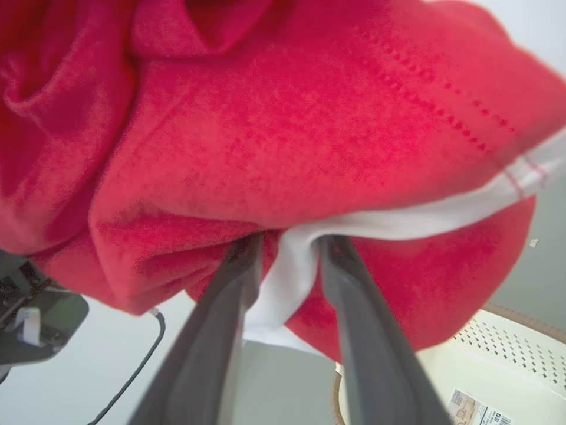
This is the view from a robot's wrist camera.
Is point column 536, row 46 less than 90 centimetres from the camera? (yes/no)
Yes
How much distance separates the camera from point column 536, row 43 (centimeters)? Number only.
45.3
Could you estimate how far point column 461, row 379 is from the camera (centimeters)? Number only.
45.6
At what distance from the camera does the basket at column 547, row 354 appear (centimeters)? Number only.
32.8
Need to know if point column 527, row 337 is further from the camera than point column 546, row 213. (yes/no)
No
Determine the distance from the basket at column 547, row 354 to point column 508, row 291. Report lengths in centimeters. Number only.
21.0
What's the distance from my viewpoint to point column 508, row 291 (centimeters)? Number only.
51.4
I need the actual distance from point column 536, row 46 to point column 461, row 379, not the on-screen one. Report lengths in centimeters. Number only.
54.1
